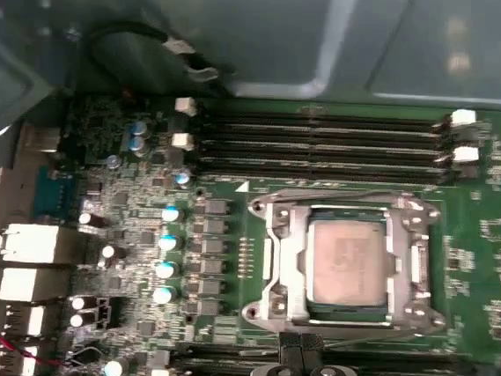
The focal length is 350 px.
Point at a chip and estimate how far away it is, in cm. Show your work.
Position in the image: (347, 260)
Opposite edges: (346, 220), (346, 305)
Size in the image = 305 - 220 = 85 px
Physical size ≈ 4.2 cm
Distance from the camera = focal length · physical size / size in the image = 350 · 4.2 / 85 = 17.3 cm
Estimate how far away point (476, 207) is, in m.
0.189
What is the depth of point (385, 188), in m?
0.190
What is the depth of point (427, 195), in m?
0.190
